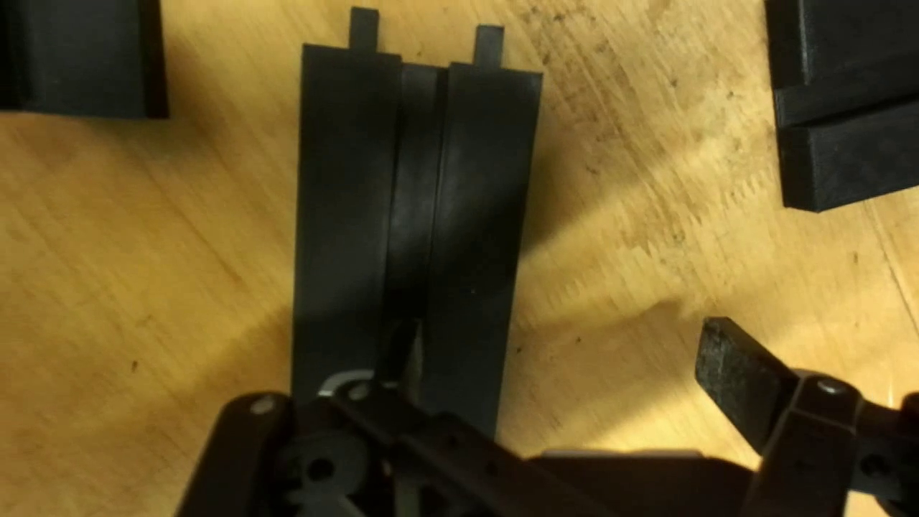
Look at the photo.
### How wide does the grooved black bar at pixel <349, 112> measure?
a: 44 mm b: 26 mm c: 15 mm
b

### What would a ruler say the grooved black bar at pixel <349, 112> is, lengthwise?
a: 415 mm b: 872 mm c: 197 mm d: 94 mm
d

